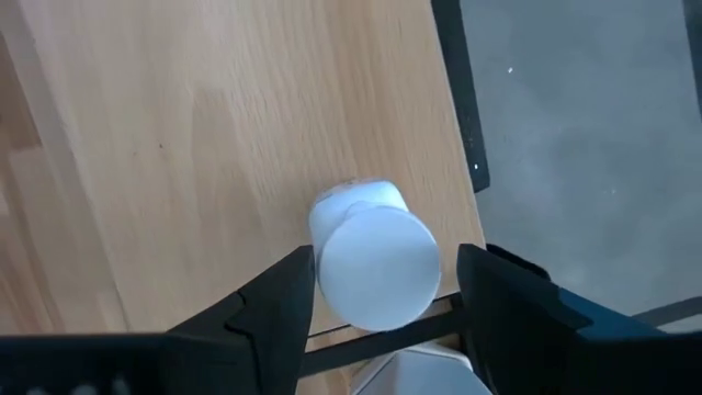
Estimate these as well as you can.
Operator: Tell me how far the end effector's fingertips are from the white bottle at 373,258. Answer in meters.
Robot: 0.008 meters
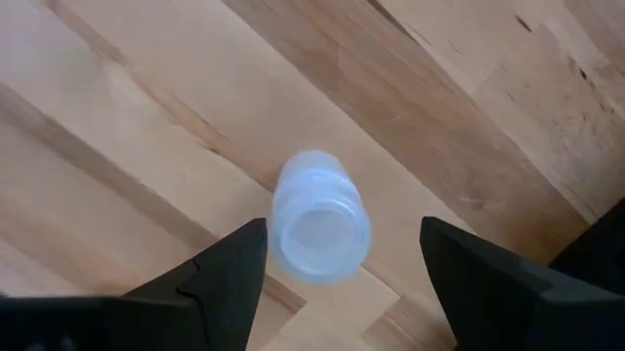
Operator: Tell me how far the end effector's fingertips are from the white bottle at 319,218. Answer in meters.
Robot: 0.017 meters
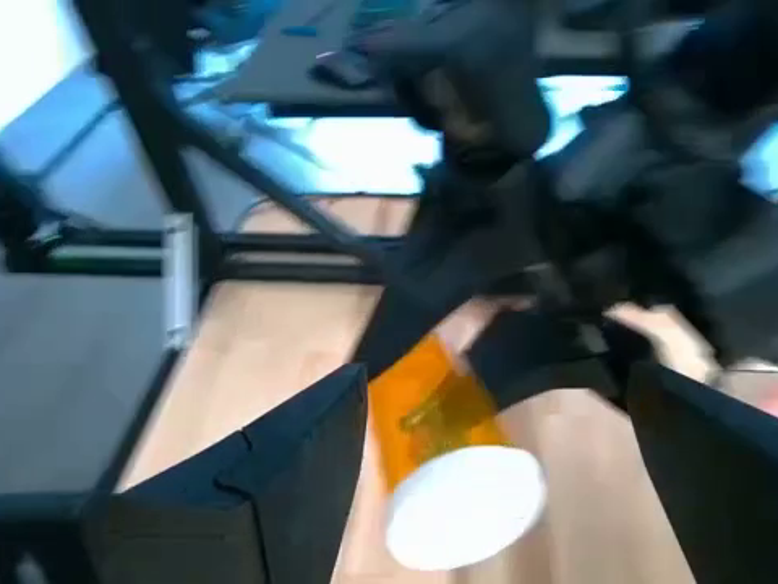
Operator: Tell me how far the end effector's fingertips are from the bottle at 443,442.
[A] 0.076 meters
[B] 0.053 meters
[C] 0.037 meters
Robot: B
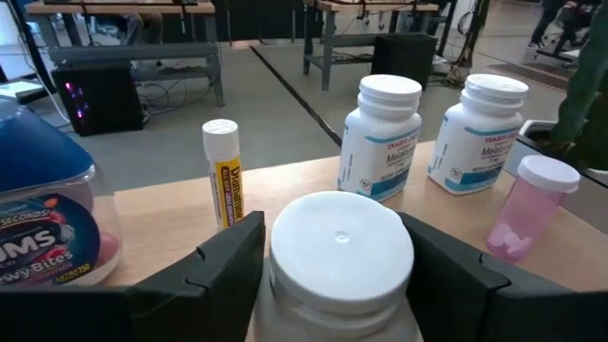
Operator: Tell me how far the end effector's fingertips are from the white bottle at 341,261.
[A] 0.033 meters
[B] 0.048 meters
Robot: A
